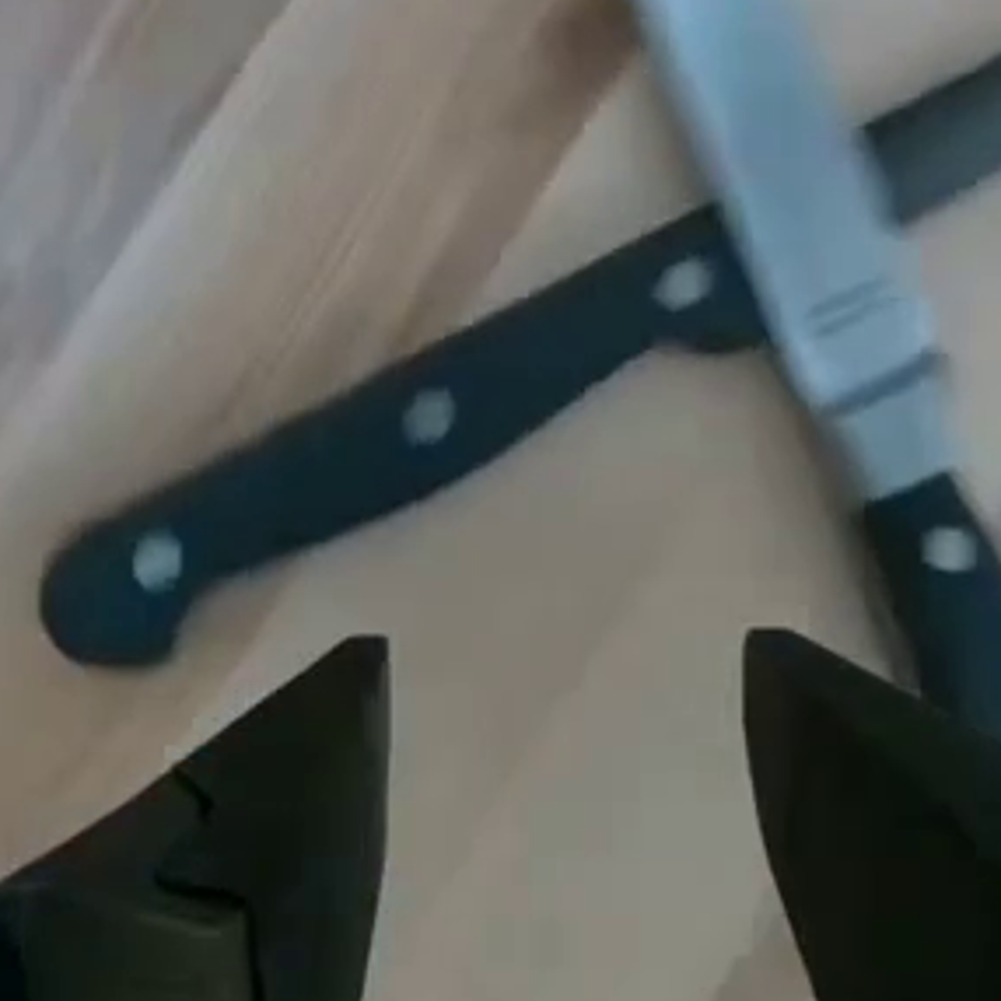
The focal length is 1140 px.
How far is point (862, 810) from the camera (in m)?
0.082
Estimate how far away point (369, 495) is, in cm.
16.1
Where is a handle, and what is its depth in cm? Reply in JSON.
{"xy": [421, 425], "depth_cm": 16.1}
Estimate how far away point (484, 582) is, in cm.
17.5
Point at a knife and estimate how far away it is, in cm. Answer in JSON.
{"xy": [789, 162], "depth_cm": 17.3}
